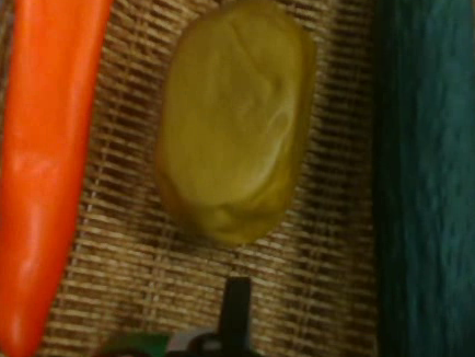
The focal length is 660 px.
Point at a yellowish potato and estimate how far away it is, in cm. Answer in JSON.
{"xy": [236, 117], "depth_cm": 21.6}
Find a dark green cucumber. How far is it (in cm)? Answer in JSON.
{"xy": [428, 136], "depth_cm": 22.3}
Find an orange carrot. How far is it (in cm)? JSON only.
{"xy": [49, 113], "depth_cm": 22.8}
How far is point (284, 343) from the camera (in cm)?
25.5
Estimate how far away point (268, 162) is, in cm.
21.5
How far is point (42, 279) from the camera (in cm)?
23.5
